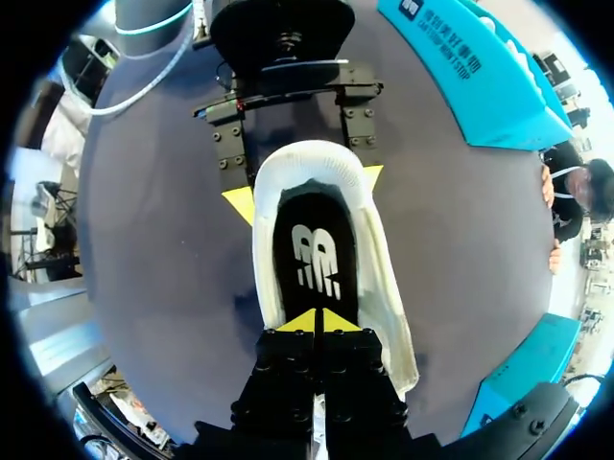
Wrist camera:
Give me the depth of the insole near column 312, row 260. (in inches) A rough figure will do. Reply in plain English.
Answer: Somewhere near 6 in.
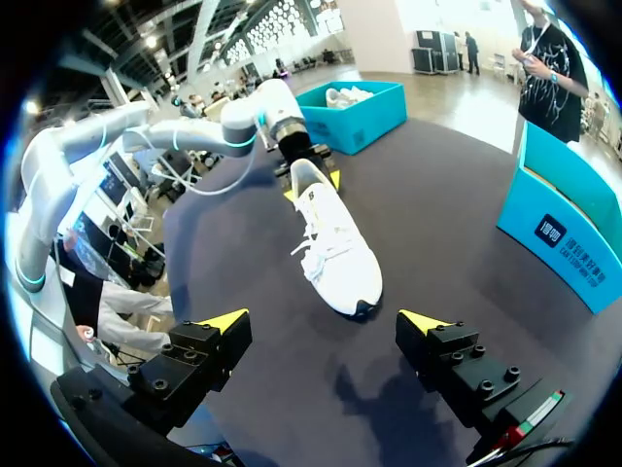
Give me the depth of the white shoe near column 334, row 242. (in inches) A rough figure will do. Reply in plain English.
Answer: Somewhere near 11 in.
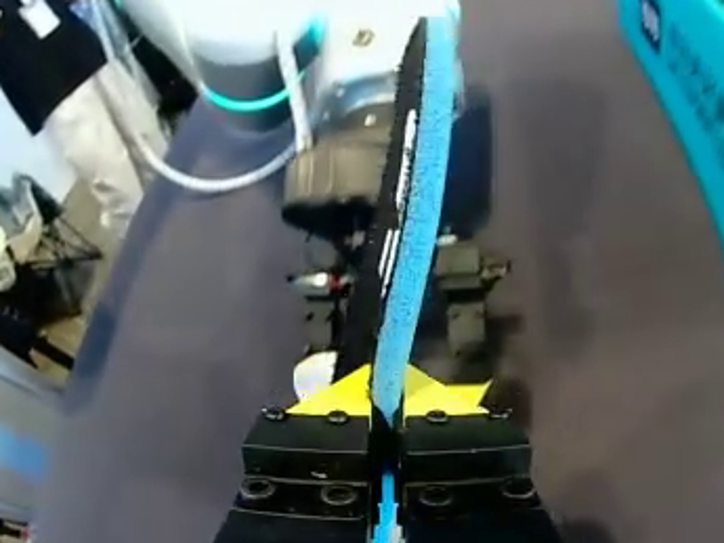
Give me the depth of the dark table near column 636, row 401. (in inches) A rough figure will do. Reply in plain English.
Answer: Somewhere near 9 in.
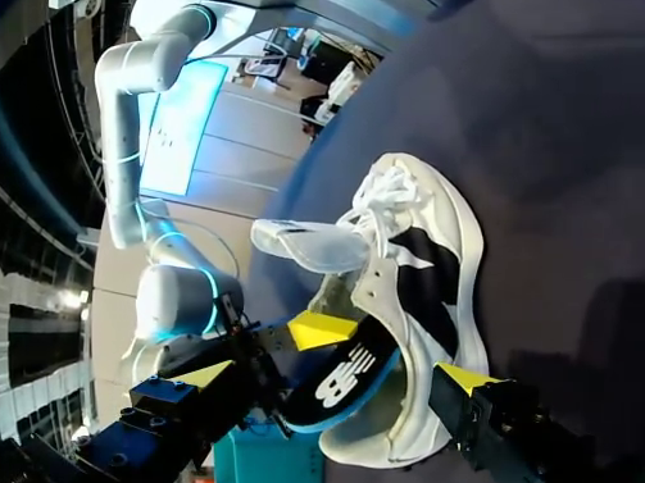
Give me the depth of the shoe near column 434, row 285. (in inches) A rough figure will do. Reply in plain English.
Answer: Somewhere near 7 in.
